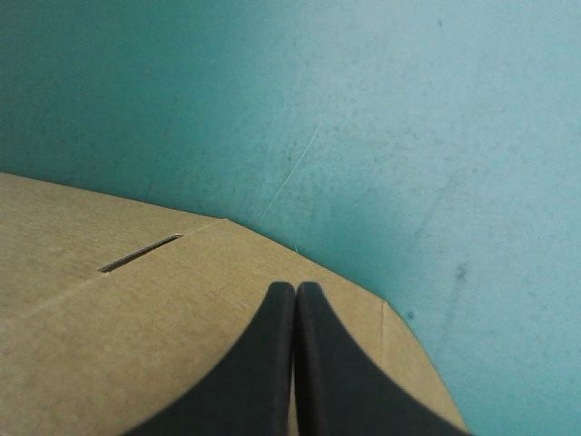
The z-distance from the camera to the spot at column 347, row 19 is 26.7 centimeters.
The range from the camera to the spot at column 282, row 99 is 27.1 centimeters.
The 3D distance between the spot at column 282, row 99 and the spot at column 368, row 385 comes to 21.8 centimeters.
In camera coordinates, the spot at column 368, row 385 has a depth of 7.3 centimeters.
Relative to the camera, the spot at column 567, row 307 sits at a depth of 24.8 centimeters.
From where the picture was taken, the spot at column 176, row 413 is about 6.4 centimeters away.
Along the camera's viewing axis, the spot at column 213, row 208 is 27.7 centimeters out.
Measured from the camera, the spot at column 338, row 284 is 25.2 centimeters away.
